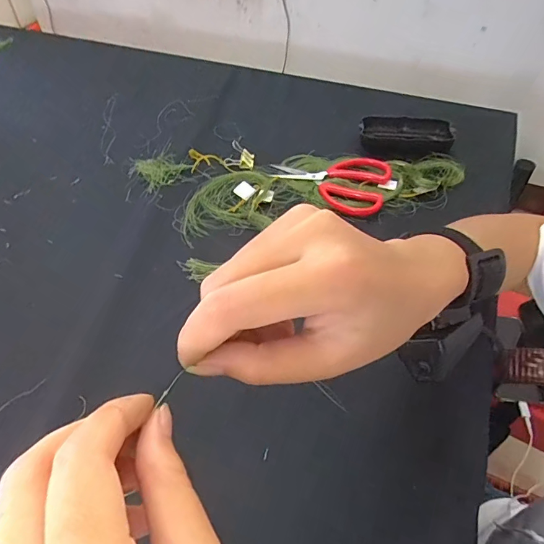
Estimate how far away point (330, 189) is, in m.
0.472
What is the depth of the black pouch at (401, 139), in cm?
51.6
